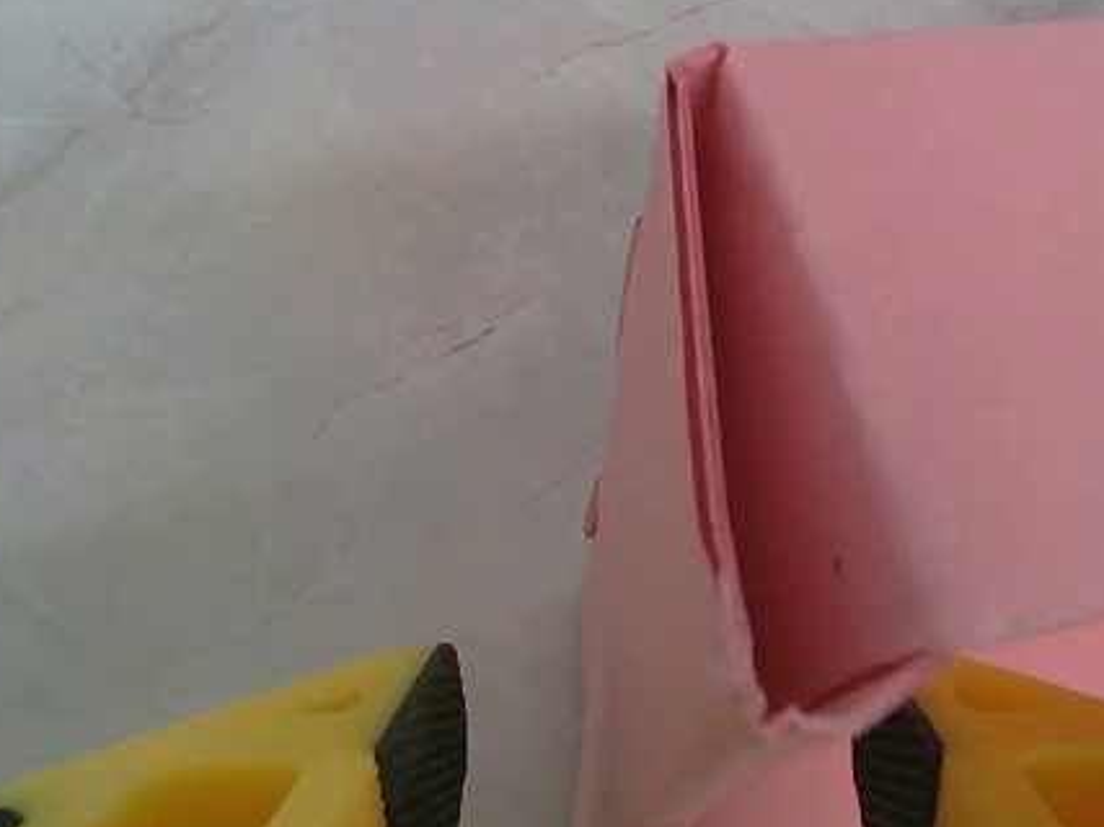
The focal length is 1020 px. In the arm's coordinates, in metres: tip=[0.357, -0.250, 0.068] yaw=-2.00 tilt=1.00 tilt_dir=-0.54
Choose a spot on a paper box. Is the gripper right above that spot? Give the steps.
Paper box: pixel (1058, 352)
Where the gripper would land: (658, 702)
Error right in the image ≈ 0.015 m
Error up in the image ≈ 0.011 m
Image right, in the arm's axes = (cos(yaw), sin(yaw)) = (cos(-2.00), sin(-2.00)) = (-0.416, -0.909)
Image up, in the arm's axes = (-sin(yaw), cos(yaw)) = (0.909, -0.416)
Move = error right × image right + error up × image up = 0.015 × (-0.416, -0.909) + 0.011 × (0.909, -0.416) = (0.004, -0.018) m
Target = tip + move = (0.357, -0.250) + (0.004, -0.018) = (0.361, -0.268) m
Length of the move = √(0.004² + (-0.018)²) = 0.018 m
Lined up (within 0.02 m)? 0.018 < 0.02, so yes
